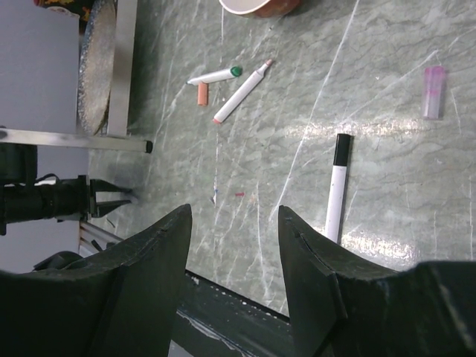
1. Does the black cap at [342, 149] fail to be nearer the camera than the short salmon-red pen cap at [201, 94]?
no
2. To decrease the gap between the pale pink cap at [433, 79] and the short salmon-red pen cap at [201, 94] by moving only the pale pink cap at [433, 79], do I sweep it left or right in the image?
left
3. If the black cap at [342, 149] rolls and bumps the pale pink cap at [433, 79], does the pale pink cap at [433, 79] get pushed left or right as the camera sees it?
right
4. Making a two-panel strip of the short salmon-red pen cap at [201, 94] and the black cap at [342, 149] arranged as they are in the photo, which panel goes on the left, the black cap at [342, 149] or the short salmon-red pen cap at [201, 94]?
the short salmon-red pen cap
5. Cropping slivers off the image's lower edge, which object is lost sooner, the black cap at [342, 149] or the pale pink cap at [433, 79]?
the black cap
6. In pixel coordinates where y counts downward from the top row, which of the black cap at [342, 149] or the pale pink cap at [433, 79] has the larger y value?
the black cap
